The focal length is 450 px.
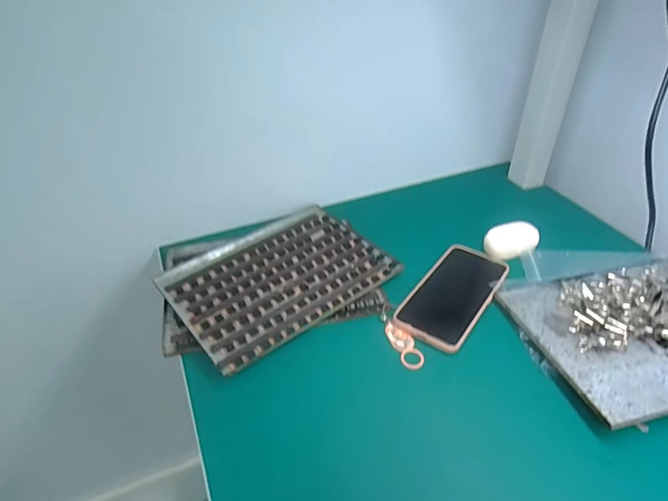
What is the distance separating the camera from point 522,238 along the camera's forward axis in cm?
57.8

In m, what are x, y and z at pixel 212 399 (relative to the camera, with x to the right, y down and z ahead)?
(-0.113, 0.138, 0.419)

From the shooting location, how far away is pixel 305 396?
0.437 m

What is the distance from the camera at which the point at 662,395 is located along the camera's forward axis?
1.335 ft

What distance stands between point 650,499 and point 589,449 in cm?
5.3

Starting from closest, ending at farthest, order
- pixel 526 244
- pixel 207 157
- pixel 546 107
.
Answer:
pixel 526 244 → pixel 546 107 → pixel 207 157

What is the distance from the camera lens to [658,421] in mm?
398

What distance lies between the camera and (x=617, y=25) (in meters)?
0.662

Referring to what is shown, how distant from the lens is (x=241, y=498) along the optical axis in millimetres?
367

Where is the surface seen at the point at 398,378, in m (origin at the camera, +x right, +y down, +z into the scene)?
(0.064, 0.128, 0.449)

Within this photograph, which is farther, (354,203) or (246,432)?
(354,203)

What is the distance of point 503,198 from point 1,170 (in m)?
0.671

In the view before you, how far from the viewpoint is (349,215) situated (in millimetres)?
705

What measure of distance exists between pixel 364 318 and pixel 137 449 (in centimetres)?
75.0

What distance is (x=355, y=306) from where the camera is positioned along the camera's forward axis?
520 mm

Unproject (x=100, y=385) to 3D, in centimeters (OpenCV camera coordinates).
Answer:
(-44.3, 25.6, 85.8)

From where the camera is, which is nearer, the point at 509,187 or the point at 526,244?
the point at 526,244

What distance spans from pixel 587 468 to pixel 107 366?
2.615 feet

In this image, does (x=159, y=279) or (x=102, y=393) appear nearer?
(x=159, y=279)

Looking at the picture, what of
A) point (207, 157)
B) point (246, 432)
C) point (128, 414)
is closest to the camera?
point (246, 432)

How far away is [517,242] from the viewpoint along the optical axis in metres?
0.576

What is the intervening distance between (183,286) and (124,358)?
0.447 m

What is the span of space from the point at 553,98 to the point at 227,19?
1.529 ft
